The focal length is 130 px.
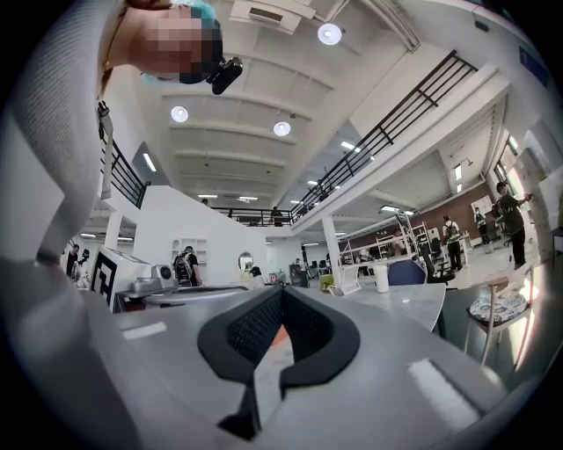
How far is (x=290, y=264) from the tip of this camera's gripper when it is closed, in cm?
655.8

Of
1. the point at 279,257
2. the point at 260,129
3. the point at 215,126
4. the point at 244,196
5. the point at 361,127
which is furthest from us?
the point at 244,196

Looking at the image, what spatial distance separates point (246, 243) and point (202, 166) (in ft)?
15.995

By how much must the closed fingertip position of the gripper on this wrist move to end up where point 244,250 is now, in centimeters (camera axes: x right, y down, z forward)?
(-116.1, 77.1, 353.8)

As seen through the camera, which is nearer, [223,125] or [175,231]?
[175,231]

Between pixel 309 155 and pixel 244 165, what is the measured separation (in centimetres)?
322.7

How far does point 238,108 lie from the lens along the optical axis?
150.27 inches

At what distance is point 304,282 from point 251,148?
6534 millimetres

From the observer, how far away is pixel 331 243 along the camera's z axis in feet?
12.189

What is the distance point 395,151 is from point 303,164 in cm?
381.2

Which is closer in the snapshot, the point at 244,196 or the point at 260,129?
the point at 260,129

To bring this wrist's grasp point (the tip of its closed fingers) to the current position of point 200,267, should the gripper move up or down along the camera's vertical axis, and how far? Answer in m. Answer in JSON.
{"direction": "down", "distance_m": 1.115}

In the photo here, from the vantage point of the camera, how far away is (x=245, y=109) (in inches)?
153.42

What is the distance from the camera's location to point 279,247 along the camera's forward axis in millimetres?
6410

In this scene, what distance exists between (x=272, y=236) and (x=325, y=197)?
275.0 centimetres

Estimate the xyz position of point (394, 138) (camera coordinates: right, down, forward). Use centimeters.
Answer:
(232.2, -176.1, 206.5)

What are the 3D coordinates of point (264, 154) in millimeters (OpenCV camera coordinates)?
(-991, -3201, 5908)

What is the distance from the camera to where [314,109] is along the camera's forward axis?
4127 mm

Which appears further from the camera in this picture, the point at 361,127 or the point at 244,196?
the point at 244,196

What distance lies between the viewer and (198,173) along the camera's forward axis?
19.682 ft

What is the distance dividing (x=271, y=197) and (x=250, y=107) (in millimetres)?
5602

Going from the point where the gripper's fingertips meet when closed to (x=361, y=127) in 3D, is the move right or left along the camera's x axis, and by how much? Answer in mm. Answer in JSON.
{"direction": "right", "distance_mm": 2095}

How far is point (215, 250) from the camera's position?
10.668 feet

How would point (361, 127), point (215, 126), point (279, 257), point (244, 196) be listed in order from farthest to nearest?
point (244, 196)
point (279, 257)
point (215, 126)
point (361, 127)

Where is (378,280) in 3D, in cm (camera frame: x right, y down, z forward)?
(62.4, 39.9, 73.6)

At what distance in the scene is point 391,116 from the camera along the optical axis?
2002 millimetres

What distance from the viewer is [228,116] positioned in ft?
13.132
